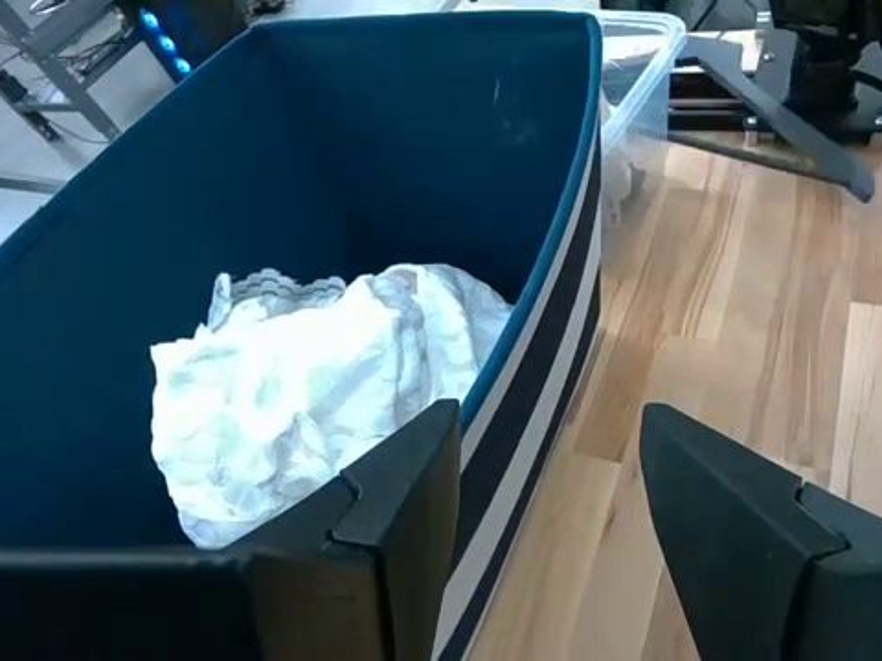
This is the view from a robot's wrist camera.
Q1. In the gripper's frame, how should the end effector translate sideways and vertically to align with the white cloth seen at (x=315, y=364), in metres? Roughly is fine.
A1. 0.11 m left, 0.07 m down.

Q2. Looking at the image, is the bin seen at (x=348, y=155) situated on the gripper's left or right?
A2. Left.

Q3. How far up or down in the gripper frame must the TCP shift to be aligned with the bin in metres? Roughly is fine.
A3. 0.03 m up.

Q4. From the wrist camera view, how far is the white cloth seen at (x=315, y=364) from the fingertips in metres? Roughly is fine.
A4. Roughly 0.24 m.

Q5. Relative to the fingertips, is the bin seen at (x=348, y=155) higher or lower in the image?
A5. Higher.

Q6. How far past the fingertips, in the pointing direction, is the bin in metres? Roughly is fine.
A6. Roughly 0.39 m.

